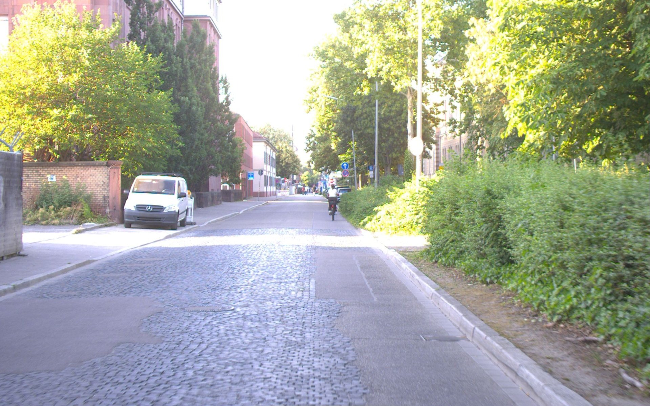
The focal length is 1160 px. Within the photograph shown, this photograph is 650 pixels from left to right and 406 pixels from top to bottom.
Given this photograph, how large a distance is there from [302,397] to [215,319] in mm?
5270

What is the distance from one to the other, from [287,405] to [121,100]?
35.2m

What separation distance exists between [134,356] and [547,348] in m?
3.98

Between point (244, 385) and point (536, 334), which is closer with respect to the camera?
point (244, 385)

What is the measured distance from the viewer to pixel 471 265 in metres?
20.2

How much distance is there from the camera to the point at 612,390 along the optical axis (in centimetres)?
876

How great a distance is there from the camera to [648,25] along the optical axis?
23.9m

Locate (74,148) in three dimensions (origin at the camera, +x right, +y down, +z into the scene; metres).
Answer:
(-9.13, -1.85, 42.63)

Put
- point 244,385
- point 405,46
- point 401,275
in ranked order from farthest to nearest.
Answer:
point 405,46 > point 401,275 > point 244,385

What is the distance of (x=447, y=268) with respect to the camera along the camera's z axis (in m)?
22.4

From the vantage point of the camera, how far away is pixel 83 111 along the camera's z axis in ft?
140

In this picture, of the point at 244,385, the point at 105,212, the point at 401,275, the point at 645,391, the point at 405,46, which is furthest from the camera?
the point at 405,46

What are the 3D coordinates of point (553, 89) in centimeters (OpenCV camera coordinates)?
(481, -227, 2424)

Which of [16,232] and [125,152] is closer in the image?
[16,232]

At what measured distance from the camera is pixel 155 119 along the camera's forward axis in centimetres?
4415

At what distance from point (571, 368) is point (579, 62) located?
17.6 m

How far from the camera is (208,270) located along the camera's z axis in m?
22.6

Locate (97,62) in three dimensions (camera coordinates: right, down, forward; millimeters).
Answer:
(-8180, -4920, 42125)

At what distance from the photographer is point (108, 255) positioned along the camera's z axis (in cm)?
2772

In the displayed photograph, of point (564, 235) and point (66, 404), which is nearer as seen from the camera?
point (66, 404)

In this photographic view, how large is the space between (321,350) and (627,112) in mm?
17919

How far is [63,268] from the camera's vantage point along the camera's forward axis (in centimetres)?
2266

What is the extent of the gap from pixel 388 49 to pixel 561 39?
89.0 feet
